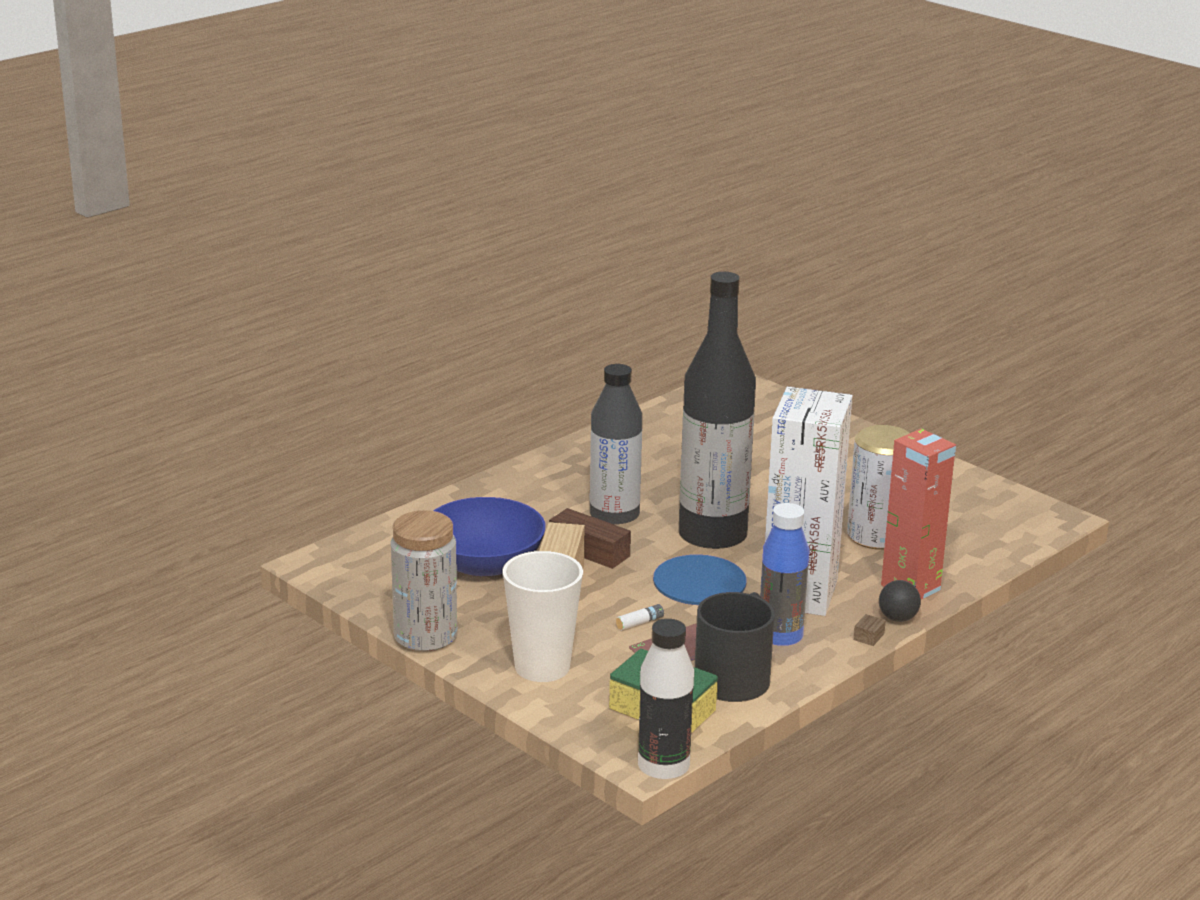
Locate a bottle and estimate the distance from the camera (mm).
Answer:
(666, 703), 1810 mm

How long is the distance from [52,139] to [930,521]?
4.146 metres

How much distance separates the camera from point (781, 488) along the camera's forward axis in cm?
204.7

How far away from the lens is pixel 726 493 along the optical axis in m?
2.189

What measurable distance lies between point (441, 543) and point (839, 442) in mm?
401

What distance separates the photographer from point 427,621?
2005mm

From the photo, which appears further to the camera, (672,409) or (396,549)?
(672,409)

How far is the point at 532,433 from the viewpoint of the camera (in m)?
4.118

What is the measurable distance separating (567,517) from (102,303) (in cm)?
272.1

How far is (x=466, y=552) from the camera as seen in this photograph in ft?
7.200

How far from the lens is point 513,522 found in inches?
87.23

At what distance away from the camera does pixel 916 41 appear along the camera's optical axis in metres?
6.697

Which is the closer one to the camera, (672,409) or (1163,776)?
(672,409)

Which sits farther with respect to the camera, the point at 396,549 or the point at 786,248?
the point at 786,248

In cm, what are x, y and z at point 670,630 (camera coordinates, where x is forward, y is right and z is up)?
(179.7, 6.2, -15.8)

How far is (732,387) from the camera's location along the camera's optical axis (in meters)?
2.135

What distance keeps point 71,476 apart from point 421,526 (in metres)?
2.110

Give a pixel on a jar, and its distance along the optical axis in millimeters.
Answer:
(424,580), 1983 millimeters

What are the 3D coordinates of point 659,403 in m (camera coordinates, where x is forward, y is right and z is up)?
(2.537, 0.074, 0.057)
